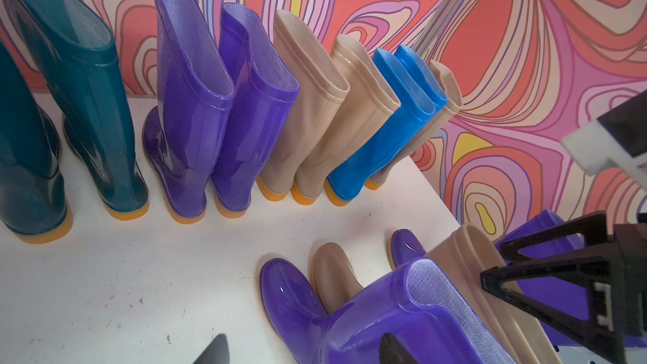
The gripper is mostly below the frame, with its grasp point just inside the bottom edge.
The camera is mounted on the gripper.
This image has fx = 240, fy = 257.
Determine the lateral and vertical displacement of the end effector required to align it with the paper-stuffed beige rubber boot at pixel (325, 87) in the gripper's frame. 2.7 centimetres to the right, 8.2 centimetres up
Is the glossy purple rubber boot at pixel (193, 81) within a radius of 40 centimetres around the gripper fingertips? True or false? true
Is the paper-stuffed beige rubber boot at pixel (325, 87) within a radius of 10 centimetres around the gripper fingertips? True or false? false
